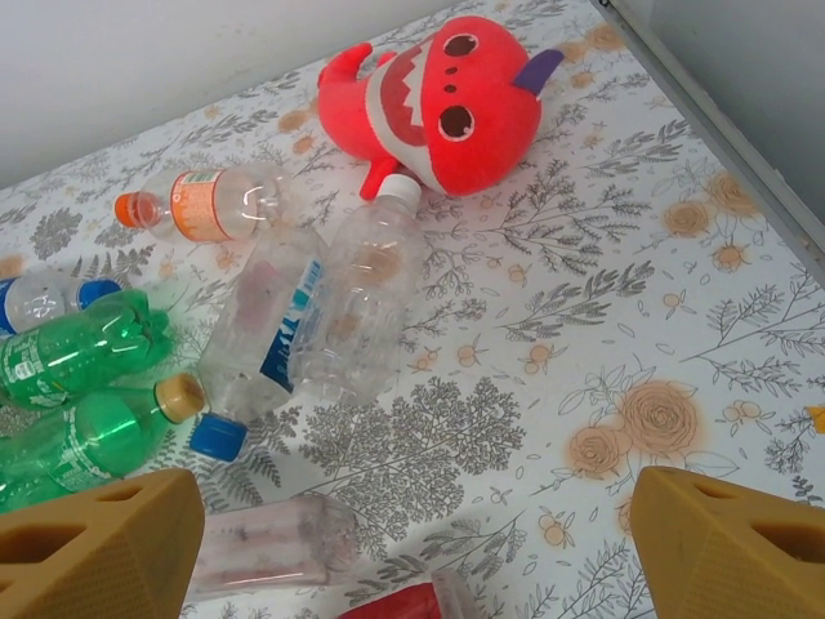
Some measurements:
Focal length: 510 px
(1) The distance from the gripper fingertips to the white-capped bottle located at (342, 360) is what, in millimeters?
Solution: Around 214 millimeters to the white-capped bottle located at (342, 360).
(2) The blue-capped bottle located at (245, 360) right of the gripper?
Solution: no
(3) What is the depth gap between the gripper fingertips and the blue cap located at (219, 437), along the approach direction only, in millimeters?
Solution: Approx. 174 millimeters.
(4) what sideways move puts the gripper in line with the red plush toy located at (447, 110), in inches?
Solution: Just about 0.9 inches to the right.
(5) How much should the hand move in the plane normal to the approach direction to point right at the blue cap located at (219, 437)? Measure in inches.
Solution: The sideways and vertical offset from the gripper's axis to the blue cap located at (219, 437) is 4.7 inches to the left and 5.4 inches down.
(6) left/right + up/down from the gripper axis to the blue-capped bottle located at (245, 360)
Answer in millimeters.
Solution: To center the blue-capped bottle located at (245, 360) on the tool axis, the gripper moves 106 millimeters to the left and 98 millimeters down.
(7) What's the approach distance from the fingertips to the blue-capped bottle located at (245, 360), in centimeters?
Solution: About 20.1 centimeters.
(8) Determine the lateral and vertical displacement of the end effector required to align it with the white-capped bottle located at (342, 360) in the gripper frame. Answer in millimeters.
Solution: To center the white-capped bottle located at (342, 360) on the tool axis, the gripper moves 43 millimeters to the left and 90 millimeters down.
